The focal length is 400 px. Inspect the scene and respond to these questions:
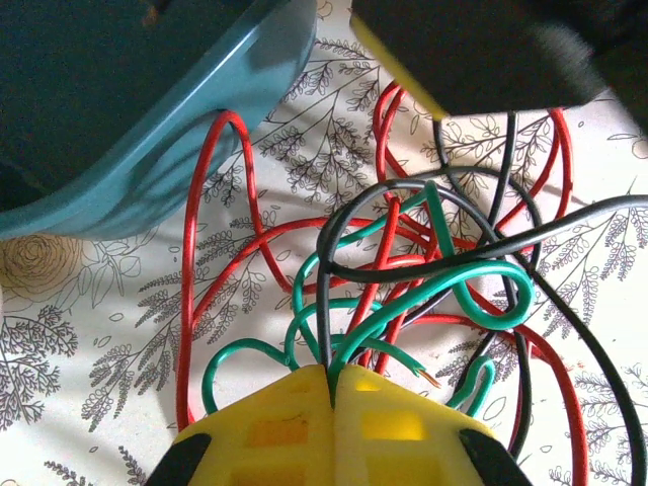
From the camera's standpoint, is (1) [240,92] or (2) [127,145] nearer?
(2) [127,145]

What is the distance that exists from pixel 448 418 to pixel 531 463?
0.103 m

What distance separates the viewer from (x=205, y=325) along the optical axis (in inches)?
6.02

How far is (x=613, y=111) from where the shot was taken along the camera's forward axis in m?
0.162

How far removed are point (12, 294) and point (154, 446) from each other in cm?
8.5

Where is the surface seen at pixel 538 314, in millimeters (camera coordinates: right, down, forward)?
(80, 27, 149)

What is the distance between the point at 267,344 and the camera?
0.148m

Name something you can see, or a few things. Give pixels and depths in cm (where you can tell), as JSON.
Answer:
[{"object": "cables", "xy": [405, 263]}, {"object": "teal tub", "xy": [152, 122], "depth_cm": 9.6}]

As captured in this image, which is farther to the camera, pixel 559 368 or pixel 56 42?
pixel 56 42

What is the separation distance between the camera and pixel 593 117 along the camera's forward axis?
0.162 meters

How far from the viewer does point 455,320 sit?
14.9 centimetres

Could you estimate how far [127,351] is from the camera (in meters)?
0.152

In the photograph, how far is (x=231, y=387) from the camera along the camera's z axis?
0.487 ft

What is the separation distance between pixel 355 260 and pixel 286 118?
0.067 metres

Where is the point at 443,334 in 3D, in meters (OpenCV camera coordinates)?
(0.044, 0.034, 0.149)

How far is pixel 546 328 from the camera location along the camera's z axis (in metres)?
0.148

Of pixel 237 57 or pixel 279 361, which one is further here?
pixel 279 361

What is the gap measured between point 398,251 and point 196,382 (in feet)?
0.303
